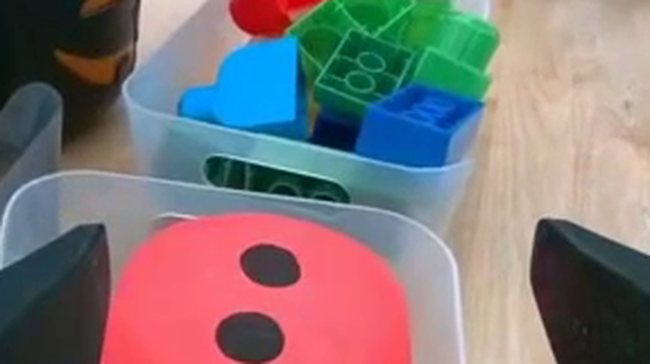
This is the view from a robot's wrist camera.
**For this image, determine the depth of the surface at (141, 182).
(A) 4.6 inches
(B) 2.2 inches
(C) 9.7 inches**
(C) 9.7 inches

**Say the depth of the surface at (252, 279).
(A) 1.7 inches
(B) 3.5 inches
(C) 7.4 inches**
(C) 7.4 inches

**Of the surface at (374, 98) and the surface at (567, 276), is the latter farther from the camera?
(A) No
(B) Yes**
(A) No

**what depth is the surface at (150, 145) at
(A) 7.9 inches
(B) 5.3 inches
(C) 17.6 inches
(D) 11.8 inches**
(D) 11.8 inches

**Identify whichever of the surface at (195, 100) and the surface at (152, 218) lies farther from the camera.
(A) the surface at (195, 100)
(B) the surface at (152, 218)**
(A) the surface at (195, 100)

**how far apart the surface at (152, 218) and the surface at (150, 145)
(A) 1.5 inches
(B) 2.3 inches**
(B) 2.3 inches

